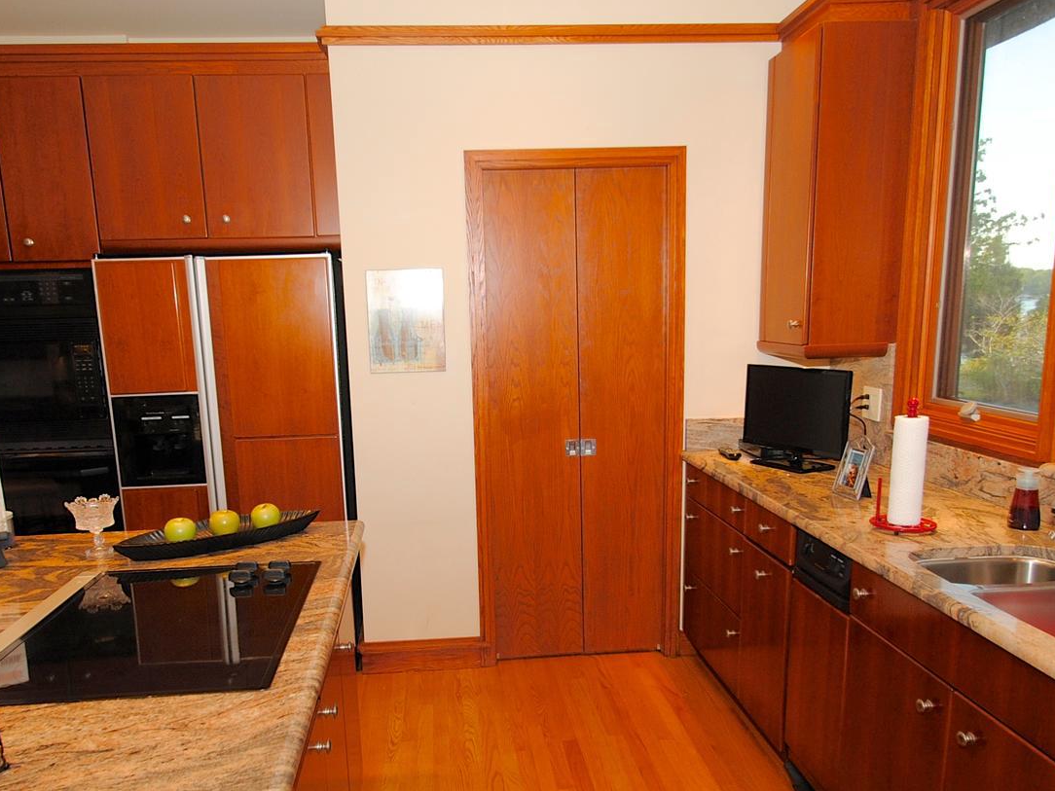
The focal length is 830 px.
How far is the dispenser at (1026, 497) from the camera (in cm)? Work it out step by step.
Opposite edges: (1028, 470), (1023, 530)
Actual size ≈ 15.5 cm
Size in pixels = √((1028 − 1023)² + (530 − 470)²) = 60 px
Distance from the camera = focal length × actual size ÷ size in pixels = 830 × 15.5 ÷ 60 = 214.4 cm
